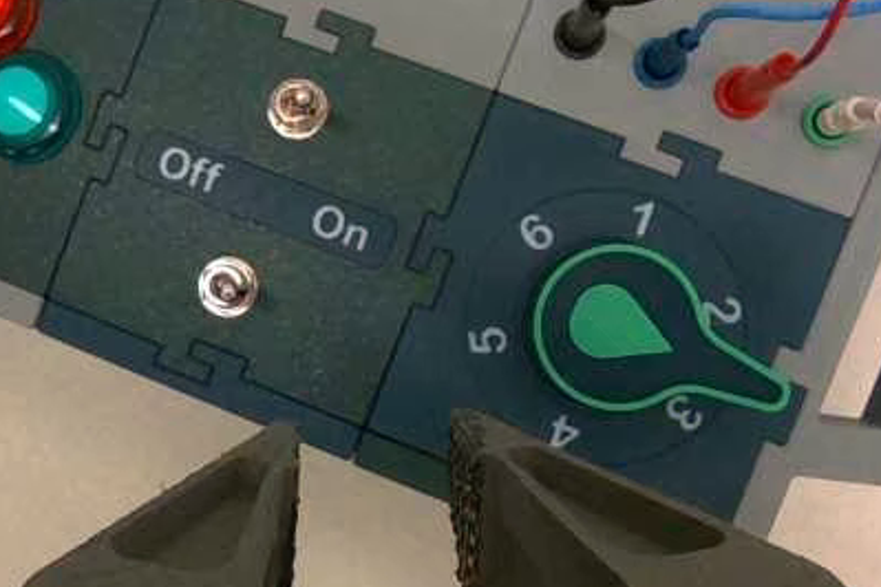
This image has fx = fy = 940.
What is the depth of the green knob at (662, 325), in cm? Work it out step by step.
True span ≈ 3.9 cm
Opposite edges: (662, 257), (662, 402)
Span in the image = 402 − 257 = 145 px
Distance = focal length × true span ÷ span in the image = 940 × 3.9 ÷ 145 = 25.3 cm
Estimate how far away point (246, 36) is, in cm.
26.9
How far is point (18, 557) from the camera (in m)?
0.334
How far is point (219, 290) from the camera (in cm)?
26.8
